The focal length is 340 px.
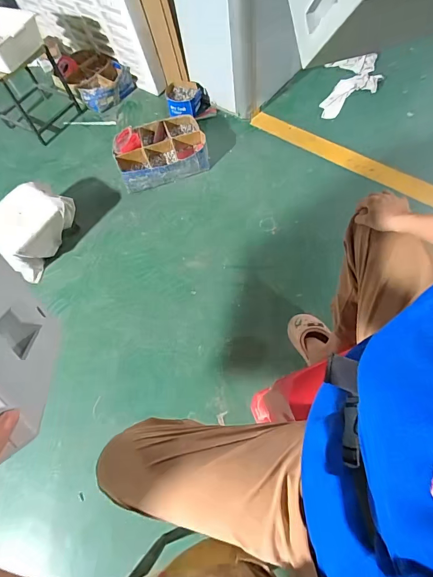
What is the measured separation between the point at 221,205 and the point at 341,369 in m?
1.072

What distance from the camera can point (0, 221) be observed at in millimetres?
1148

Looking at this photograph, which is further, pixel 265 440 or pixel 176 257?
pixel 176 257

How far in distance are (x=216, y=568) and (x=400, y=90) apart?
1748 millimetres

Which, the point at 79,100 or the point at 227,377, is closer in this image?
the point at 227,377

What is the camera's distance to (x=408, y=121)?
1451mm

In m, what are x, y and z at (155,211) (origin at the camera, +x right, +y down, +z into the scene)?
(-0.245, -0.314, 1.356)

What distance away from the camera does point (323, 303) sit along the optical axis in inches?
44.36

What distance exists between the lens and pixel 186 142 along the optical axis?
136.6 centimetres

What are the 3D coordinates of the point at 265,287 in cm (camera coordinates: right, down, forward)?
(16.9, -0.9, 116.6)

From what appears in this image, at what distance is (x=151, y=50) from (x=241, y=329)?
1338 millimetres

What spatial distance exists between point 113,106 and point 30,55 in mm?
418

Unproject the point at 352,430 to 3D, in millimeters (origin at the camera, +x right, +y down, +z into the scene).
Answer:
(137, 140, 359)

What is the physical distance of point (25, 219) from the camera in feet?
3.880

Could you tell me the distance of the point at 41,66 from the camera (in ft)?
5.539

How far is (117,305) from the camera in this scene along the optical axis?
1.207 metres

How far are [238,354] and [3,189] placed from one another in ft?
4.063

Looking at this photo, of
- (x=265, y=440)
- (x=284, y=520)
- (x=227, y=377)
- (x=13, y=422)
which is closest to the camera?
(x=13, y=422)

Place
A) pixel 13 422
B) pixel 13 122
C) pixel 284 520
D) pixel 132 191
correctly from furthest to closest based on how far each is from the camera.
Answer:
pixel 13 122 → pixel 132 191 → pixel 284 520 → pixel 13 422

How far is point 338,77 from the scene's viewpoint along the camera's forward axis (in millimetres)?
1472

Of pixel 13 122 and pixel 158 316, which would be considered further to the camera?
pixel 13 122

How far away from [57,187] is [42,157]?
0.195 metres

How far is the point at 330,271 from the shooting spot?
1.153 meters
